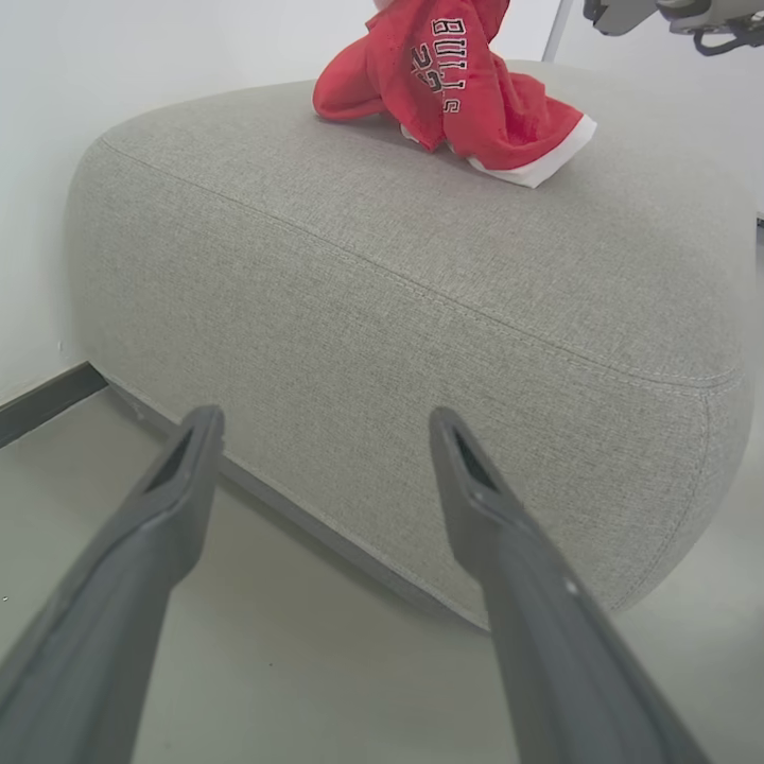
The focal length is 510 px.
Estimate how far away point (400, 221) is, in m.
0.33
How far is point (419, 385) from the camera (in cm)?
31.3
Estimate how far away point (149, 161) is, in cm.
38.4
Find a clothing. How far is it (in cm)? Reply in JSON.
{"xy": [419, 72], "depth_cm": 35.4}
